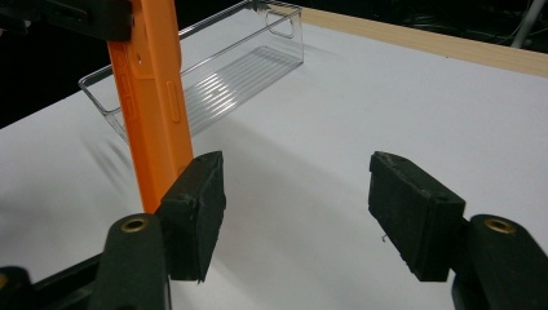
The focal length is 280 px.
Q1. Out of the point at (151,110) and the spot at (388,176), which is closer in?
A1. spot at (388,176)

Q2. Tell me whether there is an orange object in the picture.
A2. Yes, there is.

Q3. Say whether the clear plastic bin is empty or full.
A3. The clear plastic bin is empty.

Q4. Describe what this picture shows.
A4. Black gripper jaws are open above a white tabletop, with an upright orange object at the left and an empty clear plastic bin behind it.

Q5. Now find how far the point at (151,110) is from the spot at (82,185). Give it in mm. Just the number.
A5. 185

